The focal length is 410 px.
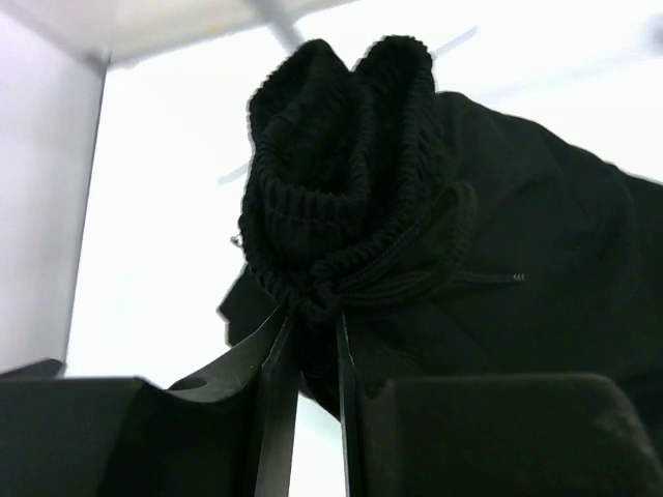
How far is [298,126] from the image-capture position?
0.495 feet

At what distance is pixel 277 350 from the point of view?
0.308 ft

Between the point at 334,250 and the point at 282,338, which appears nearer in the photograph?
the point at 282,338

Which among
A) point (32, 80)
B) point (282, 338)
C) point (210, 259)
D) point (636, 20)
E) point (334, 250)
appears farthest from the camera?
point (32, 80)

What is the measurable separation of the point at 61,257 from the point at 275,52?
1.520 ft

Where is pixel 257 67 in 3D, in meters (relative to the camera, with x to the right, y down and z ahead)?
(-0.103, -0.248, 0.549)

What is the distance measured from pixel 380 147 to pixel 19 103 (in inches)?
26.52

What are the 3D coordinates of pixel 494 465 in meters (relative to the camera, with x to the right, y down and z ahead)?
(0.012, 0.016, 0.030)

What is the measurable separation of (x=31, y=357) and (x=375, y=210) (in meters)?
0.674

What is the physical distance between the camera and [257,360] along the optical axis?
3.46 inches

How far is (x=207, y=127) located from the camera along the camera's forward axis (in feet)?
1.844

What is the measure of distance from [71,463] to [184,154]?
590mm

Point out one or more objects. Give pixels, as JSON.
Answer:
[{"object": "trousers", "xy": [435, 238]}]

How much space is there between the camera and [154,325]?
53.7 centimetres

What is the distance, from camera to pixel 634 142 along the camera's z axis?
1.235 ft

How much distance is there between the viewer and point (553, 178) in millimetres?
307

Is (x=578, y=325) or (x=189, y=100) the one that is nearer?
(x=578, y=325)

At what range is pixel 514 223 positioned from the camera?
0.292 m
